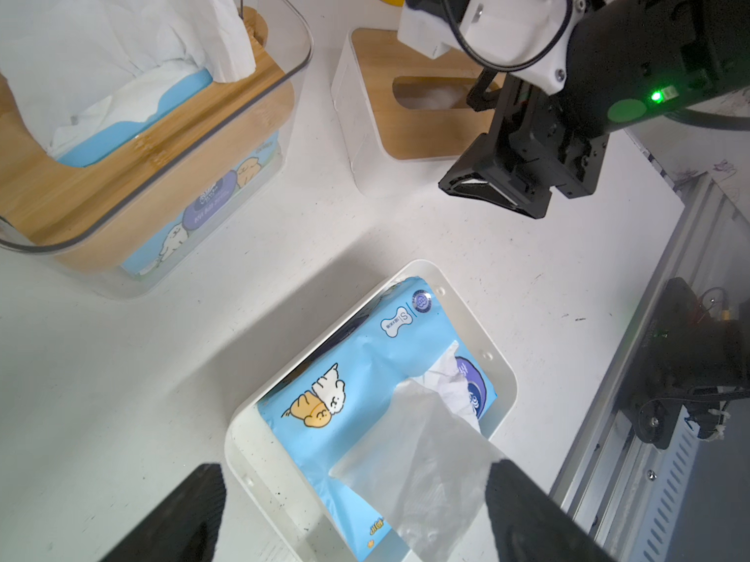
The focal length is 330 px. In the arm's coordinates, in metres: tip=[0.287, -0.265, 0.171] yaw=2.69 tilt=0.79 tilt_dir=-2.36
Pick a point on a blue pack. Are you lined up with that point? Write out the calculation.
Blue pack: pixel (329, 400)
Spot straight below the gripper: (303, 433)
Offset right in the image ≈ 0.014 m
Offset up in the image ≈ 0.015 m
Image right, in the arm's axes = (cos(yaw), sin(yaw)) = (cos(2.69), sin(2.69)) = (-0.900, 0.436)
Image up, in the arm's axes = (-sin(yaw), cos(yaw)) = (-0.436, -0.900)
Move = offset right × image right + offset up × image up = 0.014 × (-0.900, 0.436) + 0.015 × (-0.436, -0.900) = (-0.019, -0.007) m
New position = tip + move = (0.287, -0.265) + (-0.019, -0.007) = (0.268, -0.272) m
Distance to move = √((-0.019)² + (-0.007)²) = 0.02025 m
Lined up (within 0.02 m)? 0.02025 ≥ 0.02, so no
